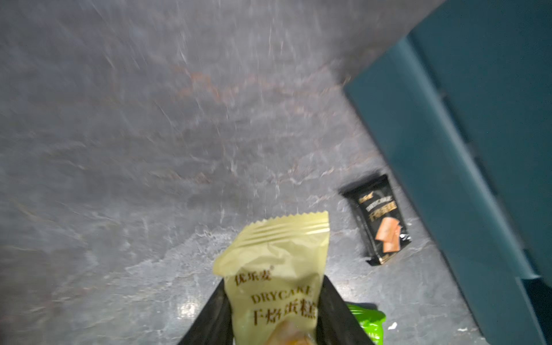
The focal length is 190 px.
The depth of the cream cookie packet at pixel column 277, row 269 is 7 cm.
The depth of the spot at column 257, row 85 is 19 cm.
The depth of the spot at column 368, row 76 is 17 cm.
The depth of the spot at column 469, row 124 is 13 cm.
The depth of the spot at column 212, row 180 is 18 cm.
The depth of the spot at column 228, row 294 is 7 cm.
